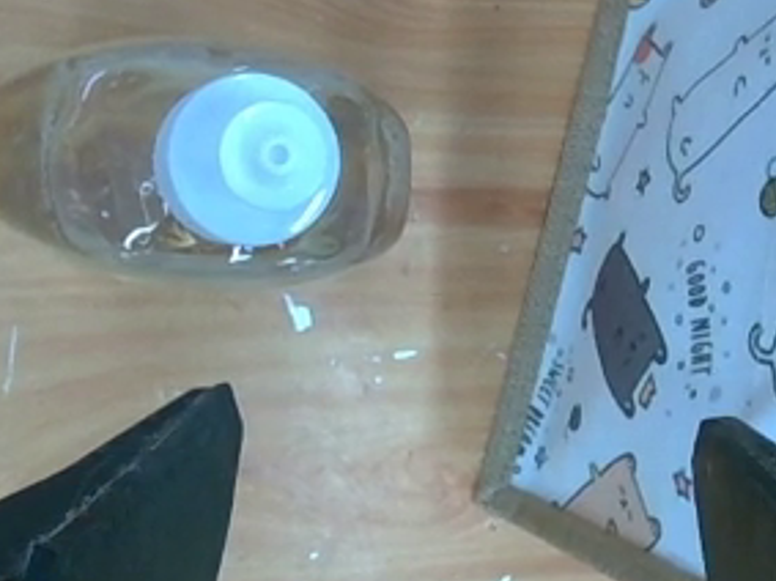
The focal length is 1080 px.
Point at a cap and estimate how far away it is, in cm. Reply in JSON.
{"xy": [248, 152], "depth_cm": 17.0}
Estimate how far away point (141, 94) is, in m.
0.199
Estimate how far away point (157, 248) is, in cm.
19.8
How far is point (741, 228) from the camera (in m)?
0.299
